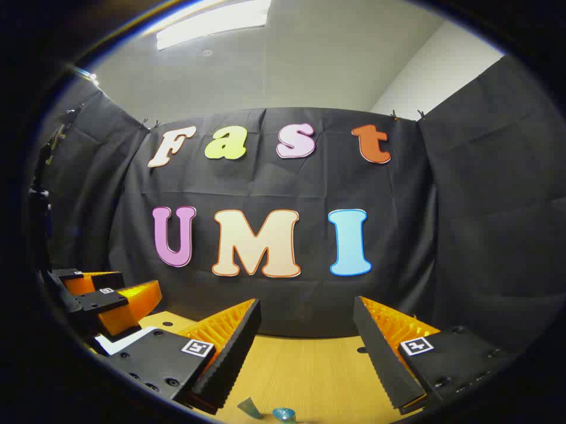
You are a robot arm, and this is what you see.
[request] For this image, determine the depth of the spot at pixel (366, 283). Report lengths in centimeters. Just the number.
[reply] 68.7
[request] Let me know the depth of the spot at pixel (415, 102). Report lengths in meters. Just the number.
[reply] 0.959
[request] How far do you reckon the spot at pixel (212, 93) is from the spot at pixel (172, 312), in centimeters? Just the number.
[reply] 266.0
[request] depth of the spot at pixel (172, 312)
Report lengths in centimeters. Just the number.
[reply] 73.0
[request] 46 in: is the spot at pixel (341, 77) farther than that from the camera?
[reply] yes
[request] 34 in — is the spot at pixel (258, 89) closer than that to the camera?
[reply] no
